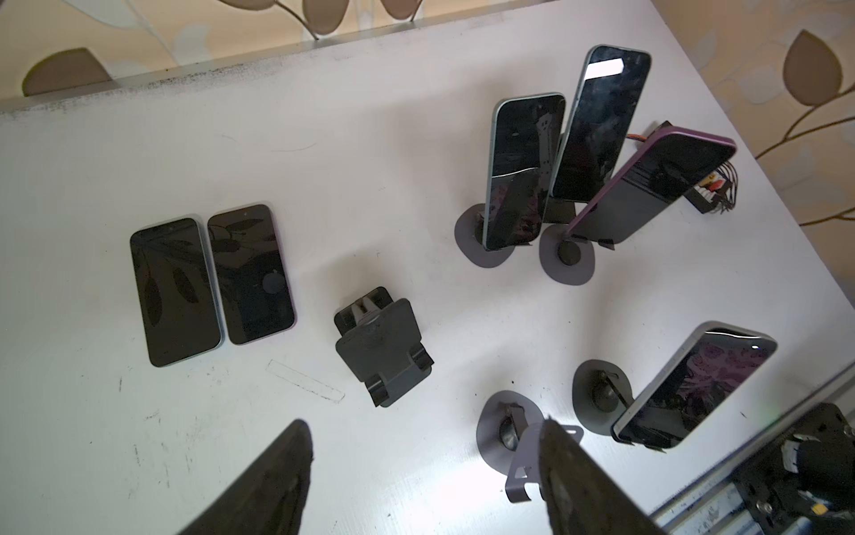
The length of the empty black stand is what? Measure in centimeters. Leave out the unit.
10.9
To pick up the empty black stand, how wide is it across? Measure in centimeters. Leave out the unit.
6.8
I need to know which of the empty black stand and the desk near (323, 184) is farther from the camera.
desk
